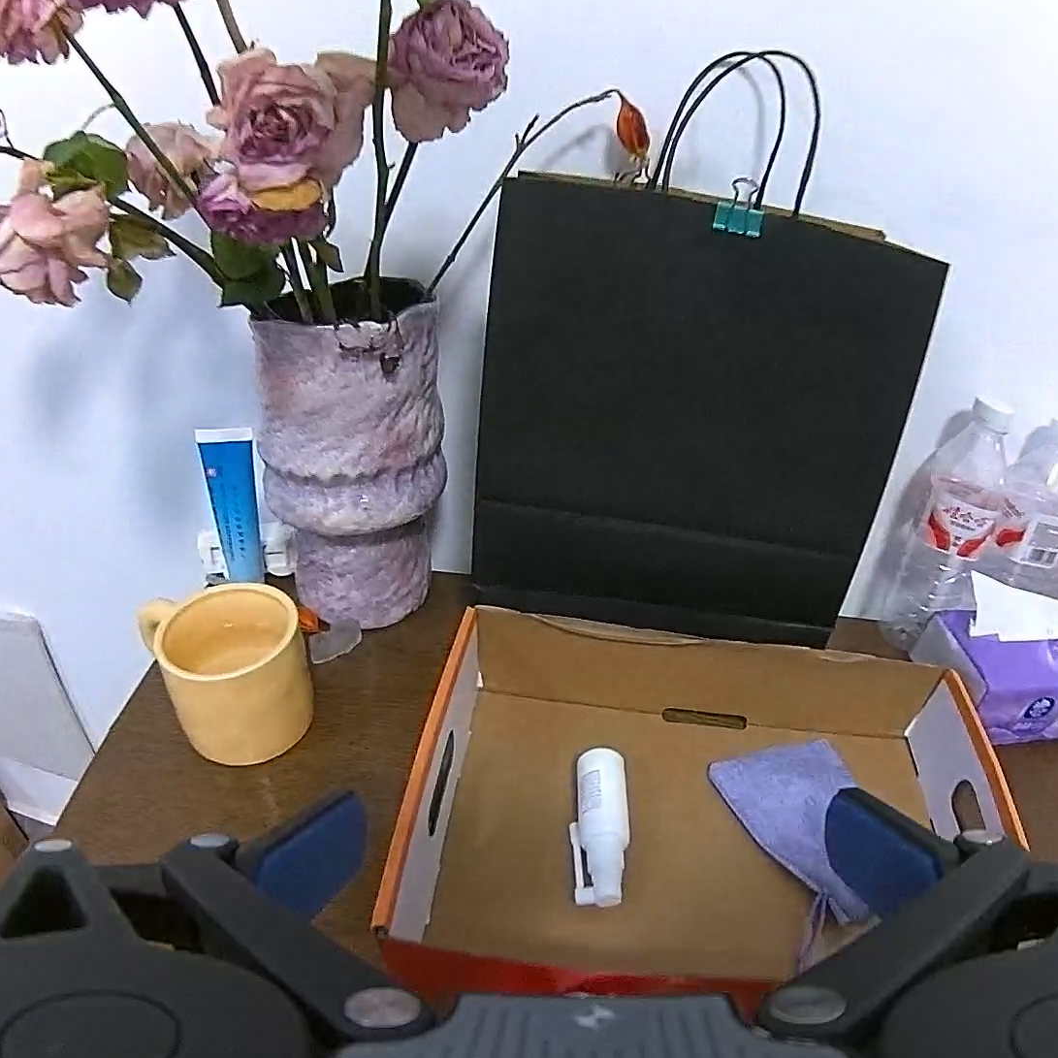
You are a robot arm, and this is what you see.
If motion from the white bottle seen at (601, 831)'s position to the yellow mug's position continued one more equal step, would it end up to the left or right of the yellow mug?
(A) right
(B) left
B

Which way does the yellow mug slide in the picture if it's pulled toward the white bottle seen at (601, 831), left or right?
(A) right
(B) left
A

